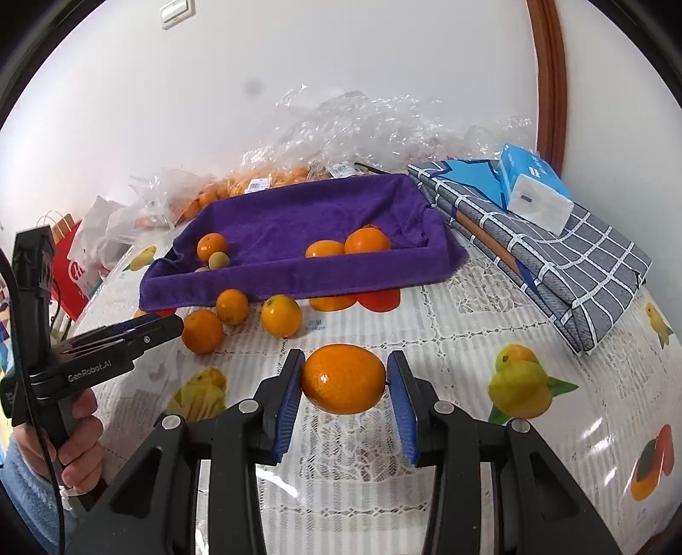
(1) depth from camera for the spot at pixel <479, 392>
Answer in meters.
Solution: 0.152
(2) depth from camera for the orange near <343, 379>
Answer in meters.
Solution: 0.101
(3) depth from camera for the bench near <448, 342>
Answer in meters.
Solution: 0.188
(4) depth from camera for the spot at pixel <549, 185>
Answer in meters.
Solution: 0.224
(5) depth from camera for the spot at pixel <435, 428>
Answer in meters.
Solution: 0.070
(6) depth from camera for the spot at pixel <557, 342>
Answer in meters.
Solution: 0.165
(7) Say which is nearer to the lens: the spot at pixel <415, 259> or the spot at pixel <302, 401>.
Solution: spot at pixel <302, 401>
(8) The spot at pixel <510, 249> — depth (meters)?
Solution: 0.208
